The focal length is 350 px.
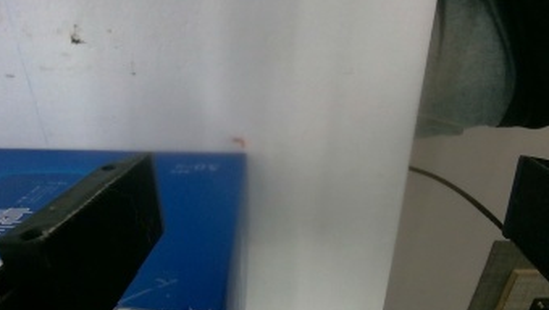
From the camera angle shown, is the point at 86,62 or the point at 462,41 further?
the point at 462,41

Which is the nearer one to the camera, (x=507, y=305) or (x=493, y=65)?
(x=493, y=65)

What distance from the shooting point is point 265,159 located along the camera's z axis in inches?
11.59

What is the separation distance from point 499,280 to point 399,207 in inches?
44.66

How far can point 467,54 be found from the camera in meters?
0.348

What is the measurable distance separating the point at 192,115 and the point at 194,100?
0.012m

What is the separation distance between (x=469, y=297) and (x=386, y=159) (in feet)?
3.855

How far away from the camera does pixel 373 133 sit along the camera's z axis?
0.936 feet

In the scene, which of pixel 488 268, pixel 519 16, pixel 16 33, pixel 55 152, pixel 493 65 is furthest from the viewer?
pixel 488 268

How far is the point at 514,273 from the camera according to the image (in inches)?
44.76

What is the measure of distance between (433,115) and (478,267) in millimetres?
995

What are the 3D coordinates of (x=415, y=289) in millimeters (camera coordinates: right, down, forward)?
(478, 457, 1155)

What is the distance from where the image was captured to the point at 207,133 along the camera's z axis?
285 mm

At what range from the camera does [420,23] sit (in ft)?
0.821

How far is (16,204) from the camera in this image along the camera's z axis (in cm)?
21.2

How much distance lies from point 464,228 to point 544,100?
828mm

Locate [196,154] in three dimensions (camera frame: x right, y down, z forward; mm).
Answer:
(-62, -1, 286)

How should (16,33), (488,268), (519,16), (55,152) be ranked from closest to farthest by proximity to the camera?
1. (16,33)
2. (55,152)
3. (519,16)
4. (488,268)

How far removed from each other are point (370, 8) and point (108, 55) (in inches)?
7.52

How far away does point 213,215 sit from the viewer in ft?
0.692

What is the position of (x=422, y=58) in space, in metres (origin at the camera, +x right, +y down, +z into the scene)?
(0.113, -0.074, 0.261)

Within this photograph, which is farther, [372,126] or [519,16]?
[519,16]

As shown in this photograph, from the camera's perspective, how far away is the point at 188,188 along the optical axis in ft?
0.785
